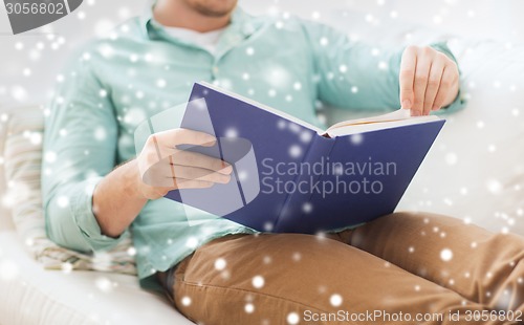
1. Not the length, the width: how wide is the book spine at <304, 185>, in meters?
Somewhere near 0.029 m.
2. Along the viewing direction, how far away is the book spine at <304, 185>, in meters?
Its depth is about 1.349 m.
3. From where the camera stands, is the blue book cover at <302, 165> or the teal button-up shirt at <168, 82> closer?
The blue book cover is nearer.
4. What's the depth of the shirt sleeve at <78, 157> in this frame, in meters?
Estimated at 1.600 m.
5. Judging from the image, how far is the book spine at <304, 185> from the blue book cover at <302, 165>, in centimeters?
They're about 4.2 cm apart.
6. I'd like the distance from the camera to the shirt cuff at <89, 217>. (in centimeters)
149.3 cm or so.
